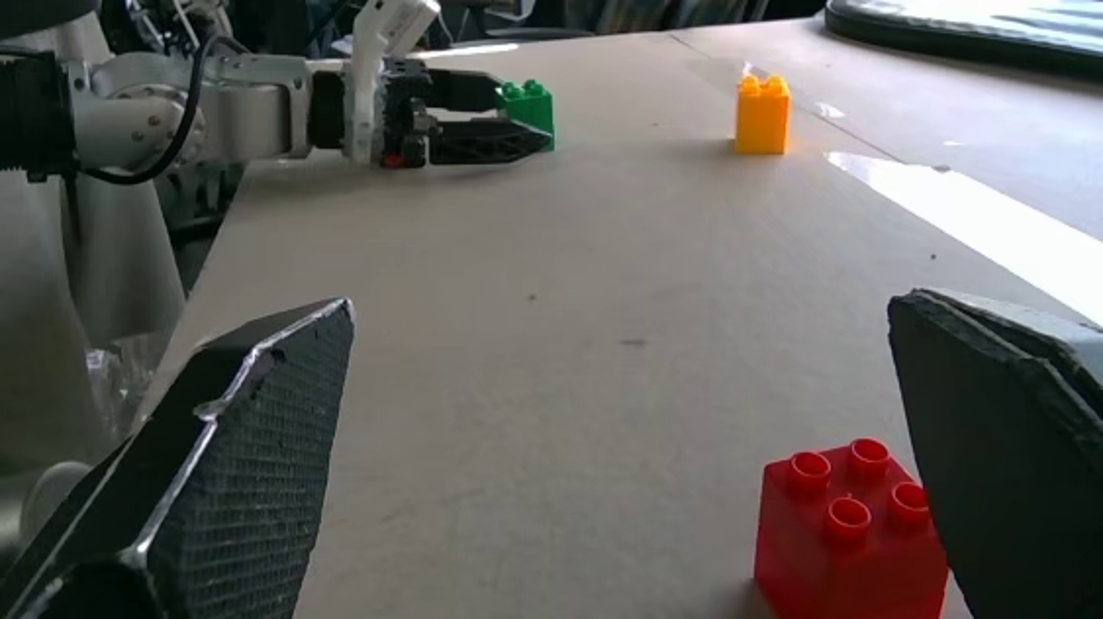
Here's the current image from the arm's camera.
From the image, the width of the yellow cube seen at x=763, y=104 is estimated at 3.0 centimeters.
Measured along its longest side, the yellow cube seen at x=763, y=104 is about 4.5 centimeters.
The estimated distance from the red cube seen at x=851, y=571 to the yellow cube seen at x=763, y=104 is 34.1 centimeters.
